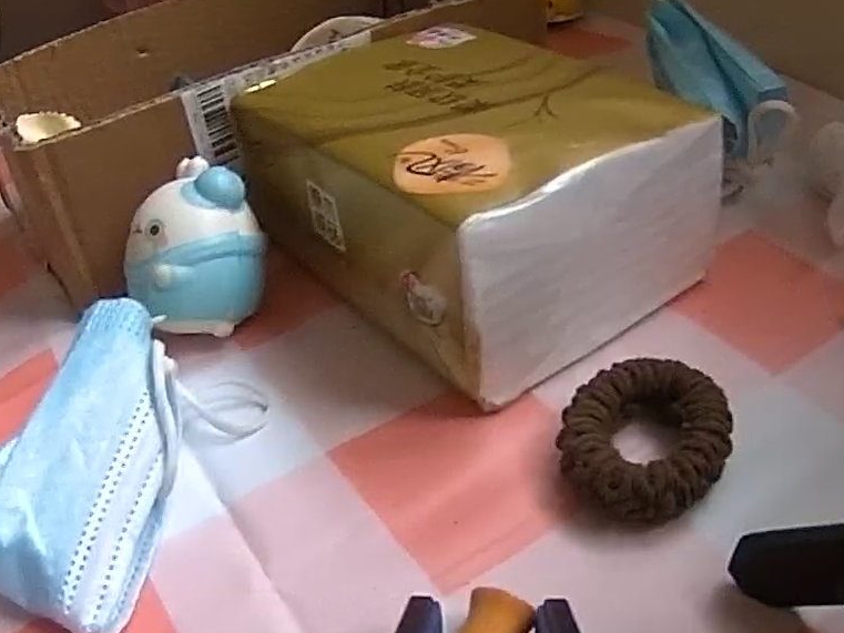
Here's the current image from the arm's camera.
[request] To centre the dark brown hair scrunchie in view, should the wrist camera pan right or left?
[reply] right
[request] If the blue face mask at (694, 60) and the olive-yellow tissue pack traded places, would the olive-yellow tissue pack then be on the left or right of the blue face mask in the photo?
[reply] right
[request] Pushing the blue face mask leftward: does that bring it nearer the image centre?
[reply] yes
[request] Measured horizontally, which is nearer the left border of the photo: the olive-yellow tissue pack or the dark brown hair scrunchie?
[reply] the olive-yellow tissue pack
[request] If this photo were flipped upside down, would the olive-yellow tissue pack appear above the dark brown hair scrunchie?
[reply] no
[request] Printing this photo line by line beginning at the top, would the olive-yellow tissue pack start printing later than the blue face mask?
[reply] yes
